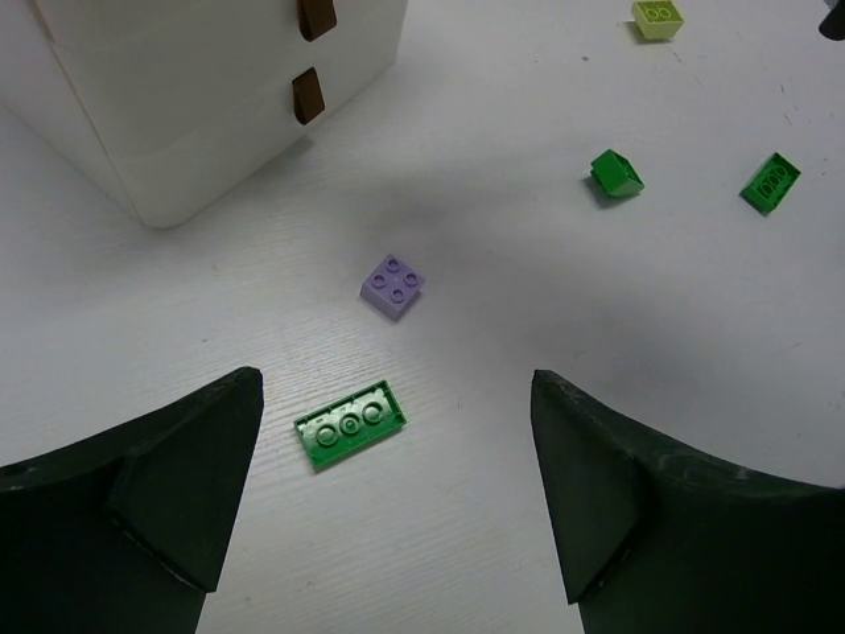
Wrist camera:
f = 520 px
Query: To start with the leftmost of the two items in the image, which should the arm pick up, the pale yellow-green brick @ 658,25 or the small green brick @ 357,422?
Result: the small green brick
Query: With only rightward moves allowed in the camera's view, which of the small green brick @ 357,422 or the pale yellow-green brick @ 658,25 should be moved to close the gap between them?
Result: the small green brick
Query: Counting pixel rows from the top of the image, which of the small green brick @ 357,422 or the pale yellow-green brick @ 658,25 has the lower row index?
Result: the pale yellow-green brick
